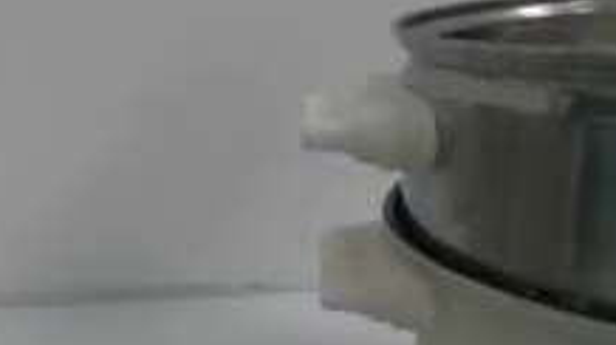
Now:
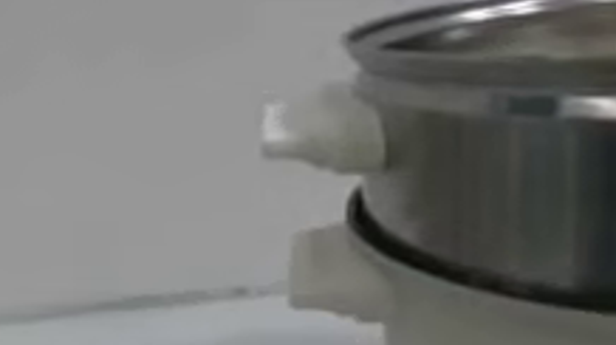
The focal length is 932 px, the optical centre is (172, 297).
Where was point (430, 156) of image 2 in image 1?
[484, 155]
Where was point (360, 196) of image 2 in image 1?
[399, 194]
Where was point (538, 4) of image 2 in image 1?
[604, 3]
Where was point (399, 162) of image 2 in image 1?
[451, 159]
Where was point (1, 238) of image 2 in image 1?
[11, 218]
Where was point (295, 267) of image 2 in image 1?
[326, 265]
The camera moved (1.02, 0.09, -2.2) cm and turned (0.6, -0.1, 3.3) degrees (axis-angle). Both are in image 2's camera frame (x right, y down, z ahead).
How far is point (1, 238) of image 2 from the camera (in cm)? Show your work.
Match in image 1: (11, 218)
Lens distortion: small
Without the rotation = (11, 218) rotated by (-0.6, 0.1, -3.3) degrees = (9, 237)
Parallax in x = 9 − 1 = 8 px, too small to triangulate
Depth ≈ 73.3 cm
